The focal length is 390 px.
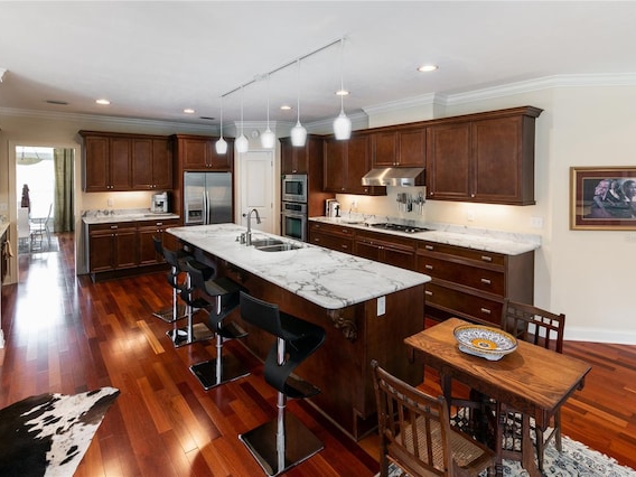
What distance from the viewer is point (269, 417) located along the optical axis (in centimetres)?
278

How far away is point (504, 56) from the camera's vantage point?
342 cm

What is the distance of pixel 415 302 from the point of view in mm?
2816

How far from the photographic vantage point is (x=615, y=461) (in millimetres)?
2387

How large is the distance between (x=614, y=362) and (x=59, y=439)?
180 inches

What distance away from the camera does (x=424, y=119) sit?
199 inches

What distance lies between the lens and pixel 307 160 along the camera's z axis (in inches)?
263

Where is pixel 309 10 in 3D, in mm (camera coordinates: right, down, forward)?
(-55, -1440, 2474)

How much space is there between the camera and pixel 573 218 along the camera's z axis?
13.6 ft

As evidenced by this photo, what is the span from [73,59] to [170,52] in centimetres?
94

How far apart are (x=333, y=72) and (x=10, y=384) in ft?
13.0

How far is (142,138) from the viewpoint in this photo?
6.68m

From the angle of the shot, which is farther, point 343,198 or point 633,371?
point 343,198

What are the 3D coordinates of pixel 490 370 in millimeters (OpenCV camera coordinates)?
(815, 621, 1873)

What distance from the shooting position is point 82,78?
405cm

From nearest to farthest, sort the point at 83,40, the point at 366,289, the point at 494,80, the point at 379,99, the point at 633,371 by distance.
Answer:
the point at 366,289, the point at 83,40, the point at 633,371, the point at 494,80, the point at 379,99

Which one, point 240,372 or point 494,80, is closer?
point 240,372

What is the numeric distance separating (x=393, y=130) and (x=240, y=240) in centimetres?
268

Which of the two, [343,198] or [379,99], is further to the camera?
[343,198]

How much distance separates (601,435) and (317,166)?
5225mm

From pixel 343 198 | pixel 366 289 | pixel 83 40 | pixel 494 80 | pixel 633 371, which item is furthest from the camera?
pixel 343 198

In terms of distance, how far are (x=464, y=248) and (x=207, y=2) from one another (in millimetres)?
3311

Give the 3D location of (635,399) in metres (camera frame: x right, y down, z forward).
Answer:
(2.44, 1.24, 3.08)
